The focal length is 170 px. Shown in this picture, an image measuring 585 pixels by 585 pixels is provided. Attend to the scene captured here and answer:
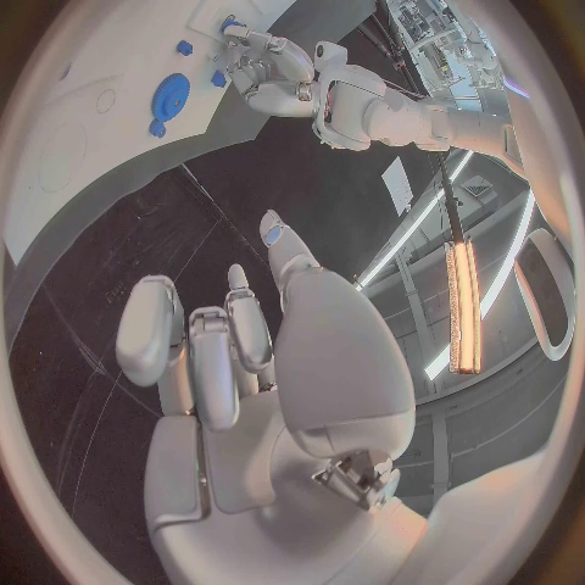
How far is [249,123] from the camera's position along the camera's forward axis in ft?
1.506

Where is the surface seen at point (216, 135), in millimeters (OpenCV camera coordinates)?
(-194, -339, 345)

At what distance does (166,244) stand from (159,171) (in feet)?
1.616

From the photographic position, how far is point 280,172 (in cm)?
82.9

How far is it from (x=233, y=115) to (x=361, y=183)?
890 millimetres

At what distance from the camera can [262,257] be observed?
99.0 cm

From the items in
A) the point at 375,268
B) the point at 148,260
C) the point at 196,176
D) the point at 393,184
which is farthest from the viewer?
the point at 375,268

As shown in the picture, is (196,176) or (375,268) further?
(375,268)

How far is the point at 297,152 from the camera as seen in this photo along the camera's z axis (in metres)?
0.800

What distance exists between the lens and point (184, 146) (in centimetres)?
25.9

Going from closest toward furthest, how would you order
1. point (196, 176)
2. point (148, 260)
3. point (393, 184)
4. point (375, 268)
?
point (148, 260) < point (196, 176) < point (393, 184) < point (375, 268)

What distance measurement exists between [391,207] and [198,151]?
1240 mm

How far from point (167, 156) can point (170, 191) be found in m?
0.596

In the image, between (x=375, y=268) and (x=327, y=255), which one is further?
(x=375, y=268)

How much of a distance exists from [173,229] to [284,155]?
0.660 meters

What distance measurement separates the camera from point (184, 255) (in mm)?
681

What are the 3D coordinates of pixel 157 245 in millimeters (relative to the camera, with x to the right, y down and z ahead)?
(-589, -168, 597)

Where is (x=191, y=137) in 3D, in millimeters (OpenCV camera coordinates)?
(-205, -266, 257)

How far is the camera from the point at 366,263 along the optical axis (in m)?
1.145

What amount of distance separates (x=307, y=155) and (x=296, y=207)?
25.9 centimetres

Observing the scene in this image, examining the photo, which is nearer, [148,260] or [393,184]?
[148,260]

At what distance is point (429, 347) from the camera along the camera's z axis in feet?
5.221

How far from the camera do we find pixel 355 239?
1065 millimetres
